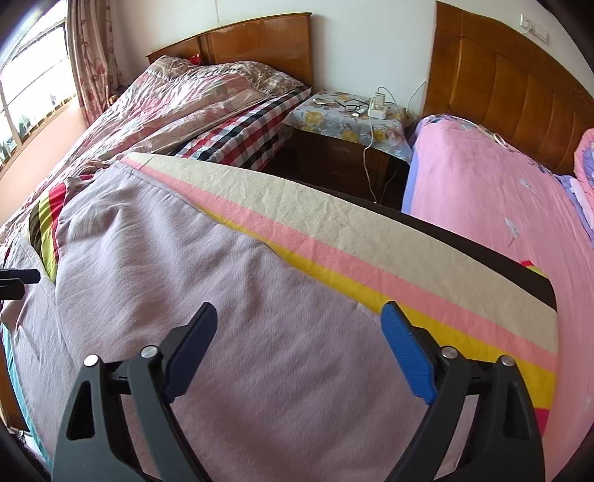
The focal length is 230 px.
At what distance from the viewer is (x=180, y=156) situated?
0.700 m

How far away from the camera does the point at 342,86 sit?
1032 mm

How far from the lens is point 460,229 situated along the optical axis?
1.158ft

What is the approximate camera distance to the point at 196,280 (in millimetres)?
183

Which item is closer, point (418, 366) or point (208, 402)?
point (418, 366)

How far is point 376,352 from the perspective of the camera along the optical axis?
14.3 centimetres

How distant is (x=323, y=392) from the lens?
130 millimetres

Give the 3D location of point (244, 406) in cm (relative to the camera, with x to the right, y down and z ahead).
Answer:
(-3.6, 10.8, 12.3)

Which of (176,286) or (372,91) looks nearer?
(176,286)

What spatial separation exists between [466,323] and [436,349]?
0.126m

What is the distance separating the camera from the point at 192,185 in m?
0.274

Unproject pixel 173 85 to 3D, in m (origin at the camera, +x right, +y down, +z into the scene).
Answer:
(-0.781, -0.996, 1.012)

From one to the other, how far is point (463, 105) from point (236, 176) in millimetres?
1022

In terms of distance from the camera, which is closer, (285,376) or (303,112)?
(285,376)

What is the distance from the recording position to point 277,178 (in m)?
0.268

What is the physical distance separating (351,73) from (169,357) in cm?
133.8

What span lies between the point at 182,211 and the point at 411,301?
0.247m

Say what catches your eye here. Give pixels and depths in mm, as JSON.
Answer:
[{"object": "nightstand", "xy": [345, 122], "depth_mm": 824}]
